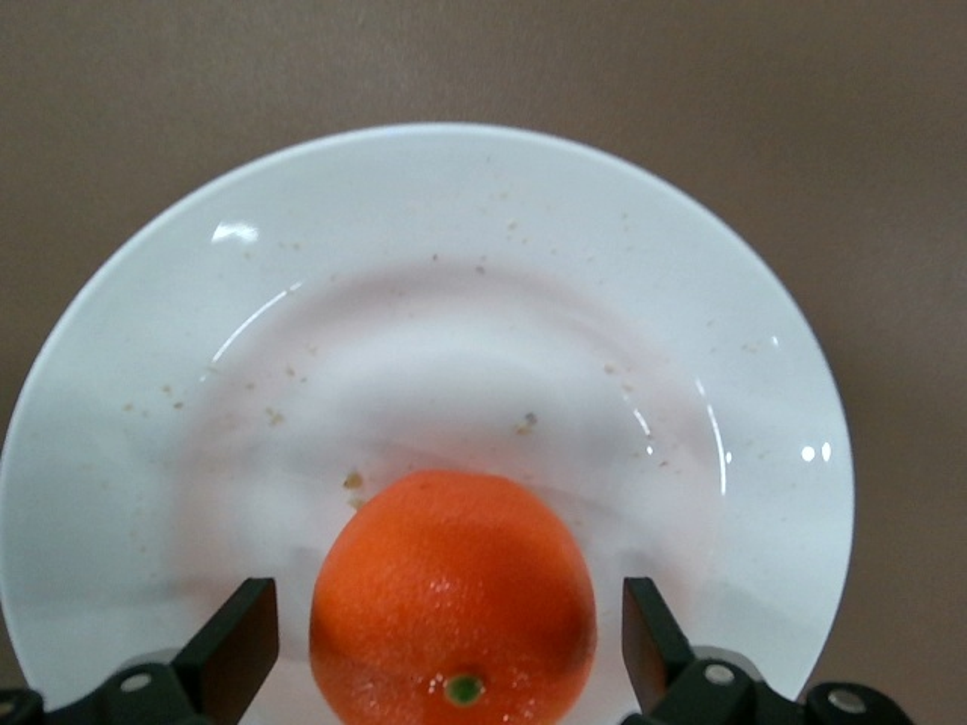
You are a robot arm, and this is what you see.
| left-right and up-down from the tool axis to the plain white round plate seen at (182, 378) | 71mm left and 60mm up |
| fingertip-to-round red-orange mandarin orange seen at (454, 597) distance | 42mm |
| distance from camera to the plain white round plate seen at (182, 378) | 155mm |
